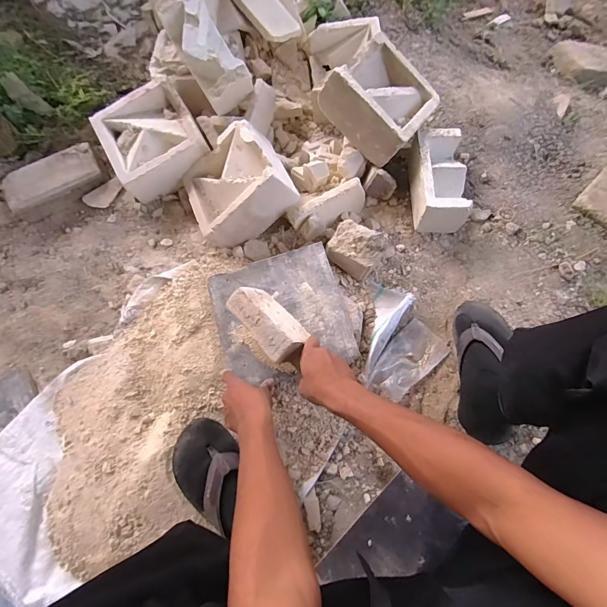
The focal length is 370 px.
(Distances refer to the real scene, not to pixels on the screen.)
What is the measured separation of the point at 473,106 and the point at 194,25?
0.664 meters

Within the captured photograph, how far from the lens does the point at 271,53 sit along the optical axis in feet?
3.337

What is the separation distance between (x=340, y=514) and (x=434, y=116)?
0.940 meters

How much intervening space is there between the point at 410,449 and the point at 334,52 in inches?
39.15

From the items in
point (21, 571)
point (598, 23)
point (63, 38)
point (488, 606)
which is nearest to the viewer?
point (488, 606)

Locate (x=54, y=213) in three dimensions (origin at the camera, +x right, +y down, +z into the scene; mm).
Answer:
(-583, -211, 928)

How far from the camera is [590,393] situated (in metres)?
0.289

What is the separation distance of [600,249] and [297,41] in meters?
0.900

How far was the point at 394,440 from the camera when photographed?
40.7 centimetres

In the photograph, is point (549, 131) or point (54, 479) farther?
point (549, 131)

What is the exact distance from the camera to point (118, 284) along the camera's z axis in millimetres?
840

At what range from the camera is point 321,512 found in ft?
2.121

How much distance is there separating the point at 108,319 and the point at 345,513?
24.57 inches

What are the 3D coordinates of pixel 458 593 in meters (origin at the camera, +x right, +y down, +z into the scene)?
(0.162, 0.301, 0.359)

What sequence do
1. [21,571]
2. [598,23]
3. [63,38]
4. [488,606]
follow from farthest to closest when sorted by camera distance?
1. [598,23]
2. [63,38]
3. [21,571]
4. [488,606]

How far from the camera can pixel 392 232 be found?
0.846 m

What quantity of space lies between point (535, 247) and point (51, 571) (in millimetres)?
1114

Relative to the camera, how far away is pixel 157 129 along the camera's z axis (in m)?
0.843

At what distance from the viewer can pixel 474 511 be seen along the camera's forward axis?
332 millimetres

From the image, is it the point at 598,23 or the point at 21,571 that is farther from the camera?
the point at 598,23

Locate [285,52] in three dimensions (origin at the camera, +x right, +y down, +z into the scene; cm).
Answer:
(-3.9, -64.0, 97.7)

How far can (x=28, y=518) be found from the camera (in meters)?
0.671

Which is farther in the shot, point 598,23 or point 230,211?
point 598,23
